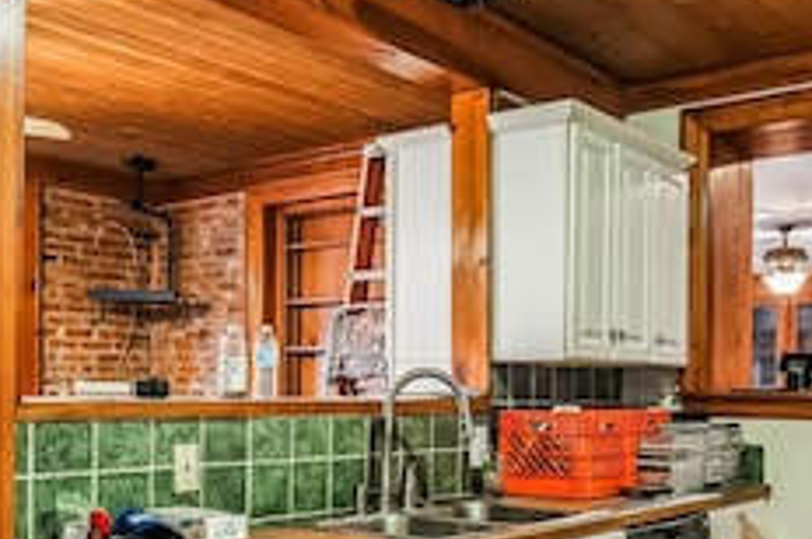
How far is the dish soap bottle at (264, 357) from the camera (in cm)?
351.2
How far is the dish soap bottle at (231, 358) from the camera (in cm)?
347.1
